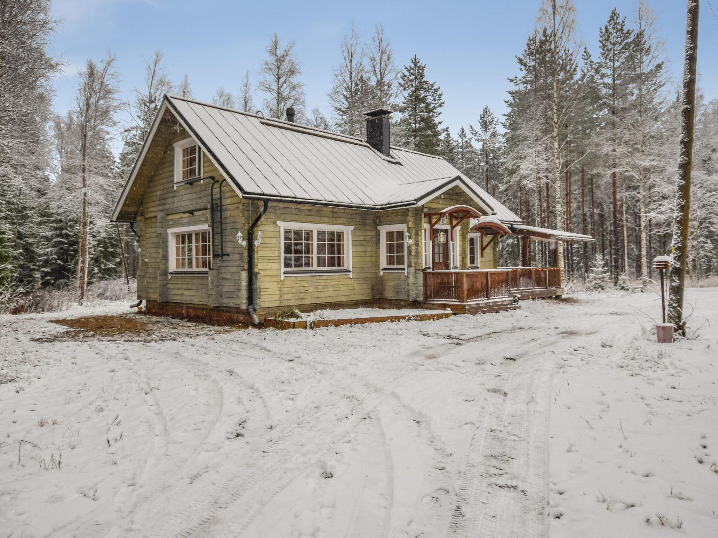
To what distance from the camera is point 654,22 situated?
2323cm

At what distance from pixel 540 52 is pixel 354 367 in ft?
77.9

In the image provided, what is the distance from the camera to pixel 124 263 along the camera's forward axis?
85.2 feet

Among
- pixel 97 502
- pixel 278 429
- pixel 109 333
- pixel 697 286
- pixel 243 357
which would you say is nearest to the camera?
pixel 97 502

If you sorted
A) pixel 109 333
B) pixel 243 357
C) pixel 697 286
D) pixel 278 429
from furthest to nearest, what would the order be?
pixel 697 286
pixel 109 333
pixel 243 357
pixel 278 429

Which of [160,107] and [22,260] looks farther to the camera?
[22,260]

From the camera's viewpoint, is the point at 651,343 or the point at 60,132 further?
the point at 60,132

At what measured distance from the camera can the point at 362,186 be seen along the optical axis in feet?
47.5

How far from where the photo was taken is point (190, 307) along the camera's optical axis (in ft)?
45.1

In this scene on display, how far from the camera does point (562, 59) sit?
20859 mm

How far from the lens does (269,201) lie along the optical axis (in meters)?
11.5

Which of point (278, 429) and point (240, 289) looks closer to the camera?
point (278, 429)

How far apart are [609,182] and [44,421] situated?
3639 centimetres

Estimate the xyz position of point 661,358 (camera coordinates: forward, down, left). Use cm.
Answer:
(704, 142, -482)

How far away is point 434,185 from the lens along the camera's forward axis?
538 inches

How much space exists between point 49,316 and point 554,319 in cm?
1611

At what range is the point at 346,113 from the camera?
87.0ft

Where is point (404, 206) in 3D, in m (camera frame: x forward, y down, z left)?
(13.03, -1.85, -1.33)

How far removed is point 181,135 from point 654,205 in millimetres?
23620

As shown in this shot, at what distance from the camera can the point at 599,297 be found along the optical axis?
65.9 feet

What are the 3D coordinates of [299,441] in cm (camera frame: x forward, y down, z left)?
(428, 168, 58)

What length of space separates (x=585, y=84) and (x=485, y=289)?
18712 millimetres

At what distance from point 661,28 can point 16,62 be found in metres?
28.6
